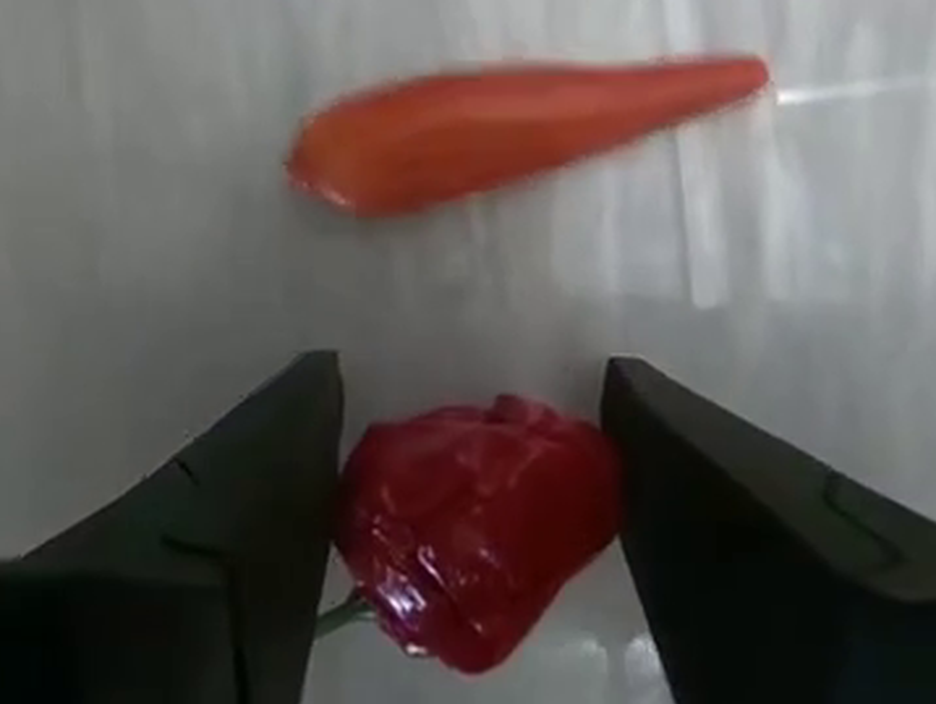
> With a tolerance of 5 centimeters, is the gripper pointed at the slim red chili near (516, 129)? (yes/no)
yes
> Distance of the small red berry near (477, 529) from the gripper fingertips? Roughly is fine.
2 centimeters
